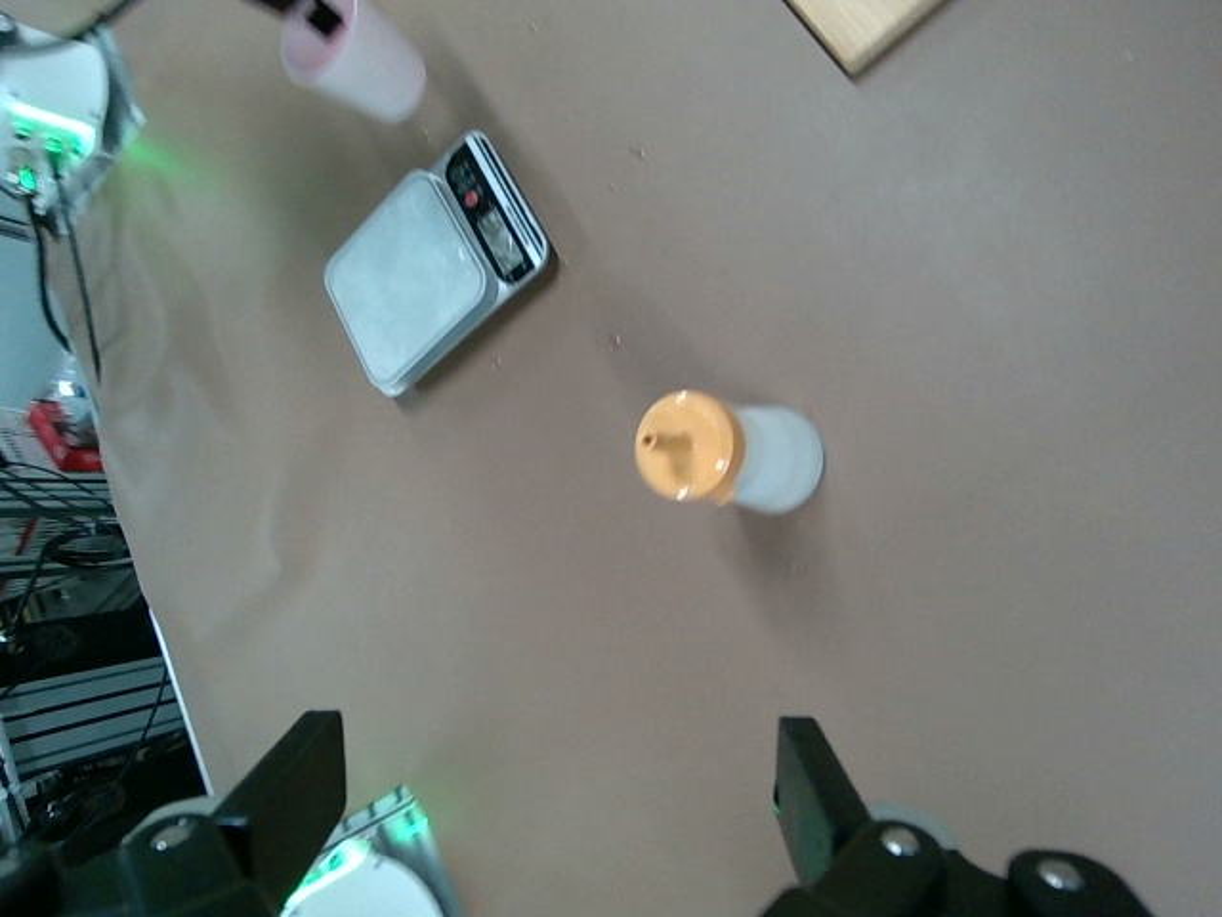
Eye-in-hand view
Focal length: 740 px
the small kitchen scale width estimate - 0.197 m
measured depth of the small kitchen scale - 0.605 m
